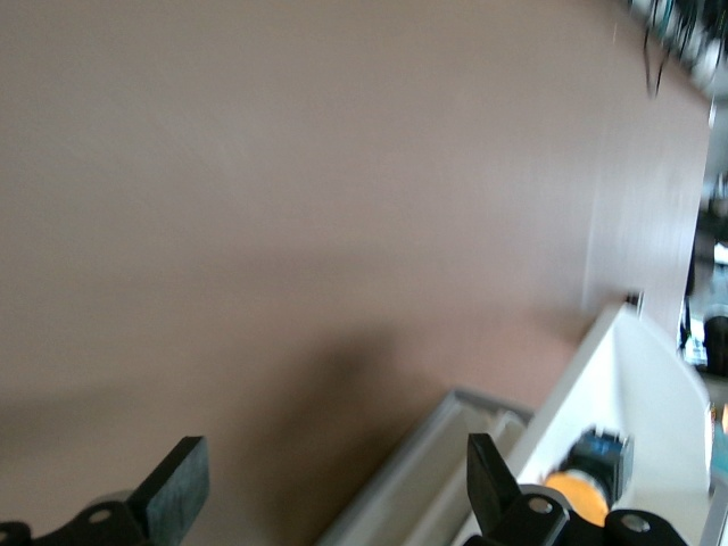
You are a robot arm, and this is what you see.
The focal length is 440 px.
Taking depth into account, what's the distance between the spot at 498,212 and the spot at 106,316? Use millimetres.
~487 mm
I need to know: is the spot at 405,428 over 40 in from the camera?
no
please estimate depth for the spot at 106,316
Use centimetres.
~30 cm
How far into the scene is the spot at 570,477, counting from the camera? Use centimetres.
~31 cm
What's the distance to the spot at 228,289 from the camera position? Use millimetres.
~356 mm
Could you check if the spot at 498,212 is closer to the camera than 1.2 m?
yes
